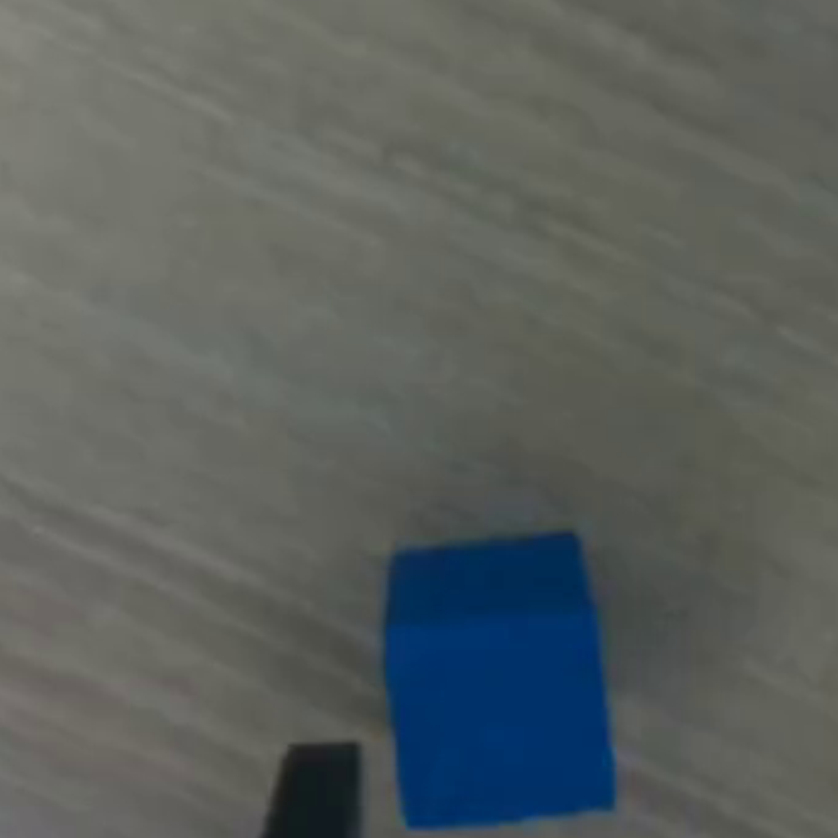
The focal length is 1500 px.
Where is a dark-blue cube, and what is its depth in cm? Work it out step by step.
Pixel: (492, 622)
Edge pixels: (388, 694), (600, 670)
Apparent size = sqrt((600 - 388)^2 + (694 - 670)^2) = 213 px
Actual size: about 2.5 cm
Depth = focal length * actual size / apparent size = 1500 * 2.5 / 213 = 17.6 cm
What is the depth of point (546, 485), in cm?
19.7
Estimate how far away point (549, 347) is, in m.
0.19
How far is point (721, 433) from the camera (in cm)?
19.7
